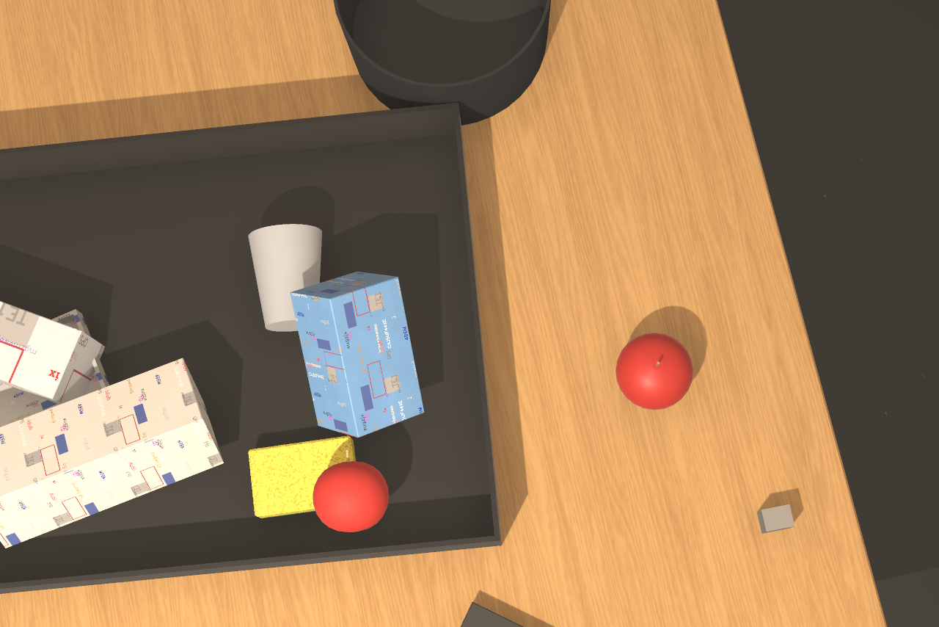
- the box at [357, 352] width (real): 0.10 metres.
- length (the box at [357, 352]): 0.14 metres.
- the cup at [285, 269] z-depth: 1.35 metres.
